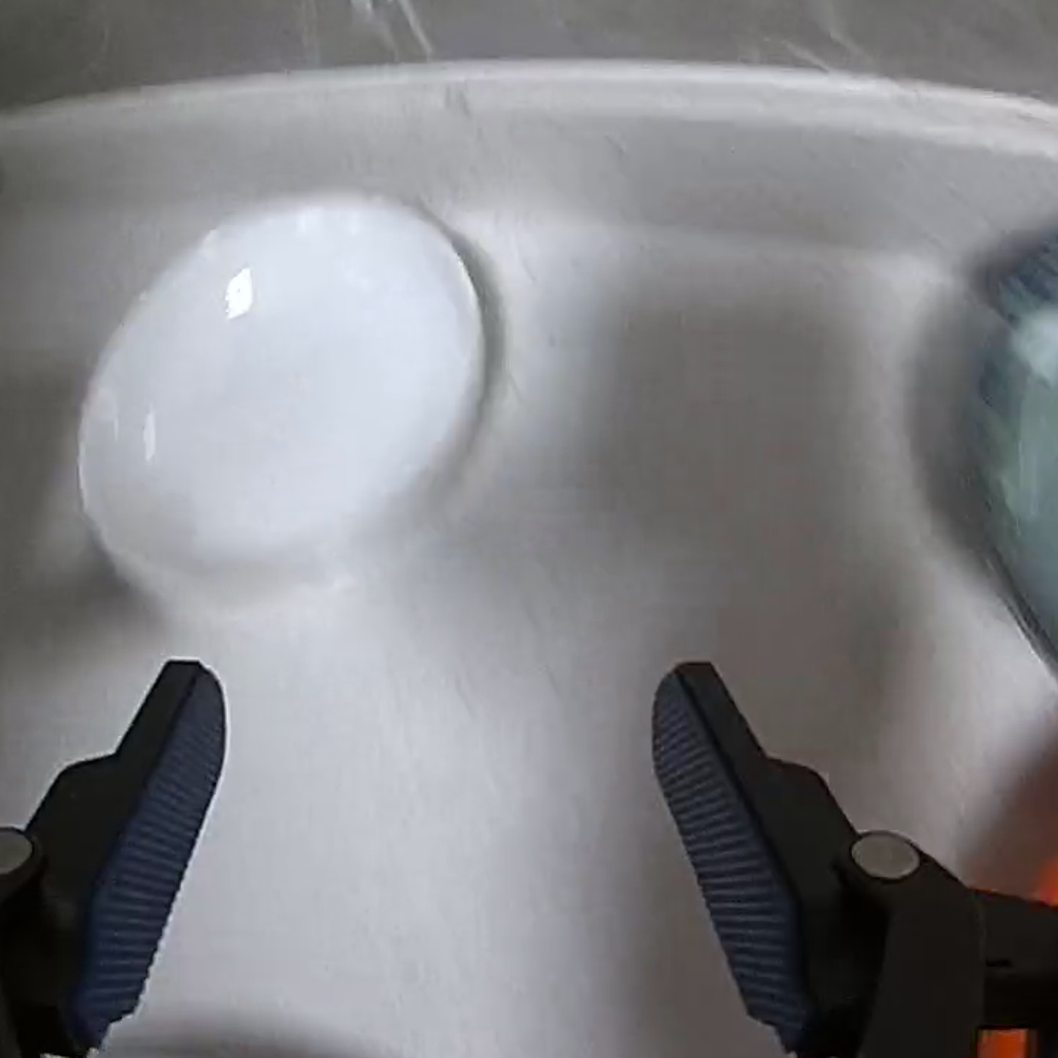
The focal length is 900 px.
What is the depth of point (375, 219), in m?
0.311
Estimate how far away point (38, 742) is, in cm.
27.5
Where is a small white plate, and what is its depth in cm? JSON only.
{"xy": [283, 409], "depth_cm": 30.0}
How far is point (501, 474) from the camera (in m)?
0.259
